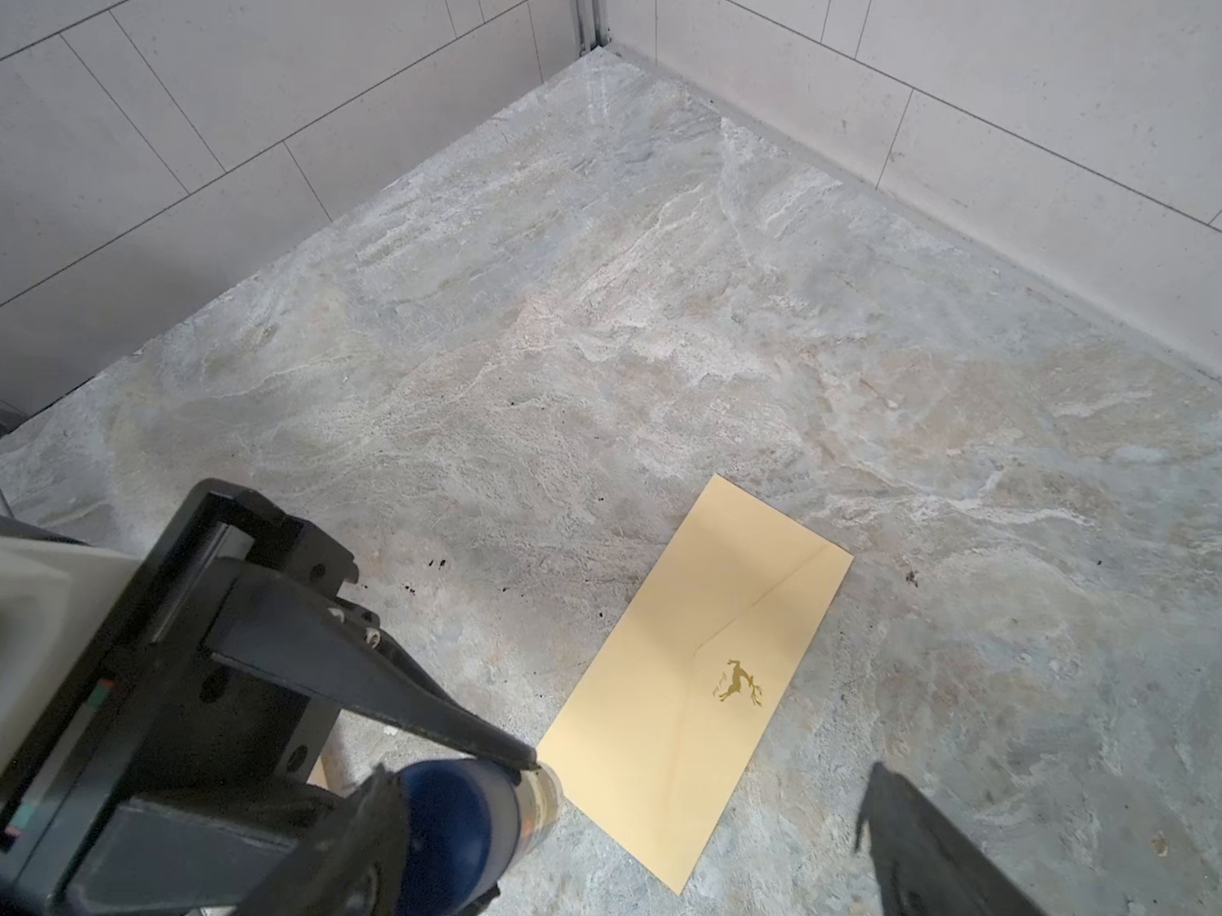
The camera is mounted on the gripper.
Question: Can you estimate how wide the envelope seen at (692, 686) actually is? Answer in a sentence.
Answer: For the envelope seen at (692, 686), the width is 11.0 cm.

Question: Depth estimate for the envelope seen at (692, 686), please. Answer in a sentence.
Answer: The envelope seen at (692, 686) lies at roughly 34.7 cm from the camera.

